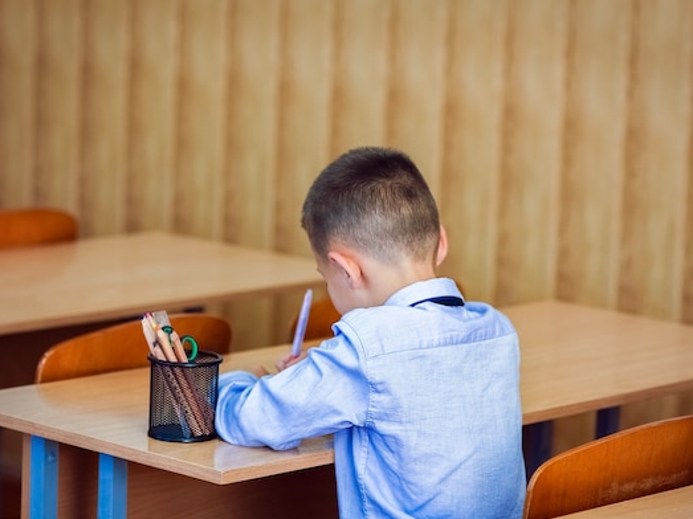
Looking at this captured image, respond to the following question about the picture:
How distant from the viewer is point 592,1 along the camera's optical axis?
5366 mm

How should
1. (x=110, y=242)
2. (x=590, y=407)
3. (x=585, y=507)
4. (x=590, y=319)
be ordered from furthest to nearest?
(x=110, y=242), (x=590, y=319), (x=590, y=407), (x=585, y=507)

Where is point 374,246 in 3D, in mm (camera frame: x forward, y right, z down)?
(3297, 44, -20)

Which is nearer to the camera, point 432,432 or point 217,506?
point 432,432

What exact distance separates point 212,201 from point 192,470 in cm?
371

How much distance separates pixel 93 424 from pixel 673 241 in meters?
2.31

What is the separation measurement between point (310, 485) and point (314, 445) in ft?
2.90

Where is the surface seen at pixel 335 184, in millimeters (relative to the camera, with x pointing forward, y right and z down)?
(3347, -17, -119)

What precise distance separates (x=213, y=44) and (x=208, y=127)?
0.27 metres

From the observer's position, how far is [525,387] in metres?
3.92

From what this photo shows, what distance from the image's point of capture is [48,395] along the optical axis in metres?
3.61

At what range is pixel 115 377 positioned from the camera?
385 cm

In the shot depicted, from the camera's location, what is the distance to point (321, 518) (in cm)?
423

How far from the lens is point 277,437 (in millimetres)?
3156

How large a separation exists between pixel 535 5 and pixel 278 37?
113 cm

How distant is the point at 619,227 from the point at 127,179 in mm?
2212

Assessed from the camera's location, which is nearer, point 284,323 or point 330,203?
point 330,203

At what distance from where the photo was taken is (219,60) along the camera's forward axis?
21.8 ft

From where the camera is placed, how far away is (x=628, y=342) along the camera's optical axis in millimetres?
4606

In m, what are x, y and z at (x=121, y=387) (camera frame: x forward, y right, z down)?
(3.75, -0.40, 0.23)

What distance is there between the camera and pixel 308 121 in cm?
633

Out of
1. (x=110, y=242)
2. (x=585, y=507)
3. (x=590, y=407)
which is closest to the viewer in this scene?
(x=585, y=507)

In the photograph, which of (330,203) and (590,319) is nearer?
(330,203)
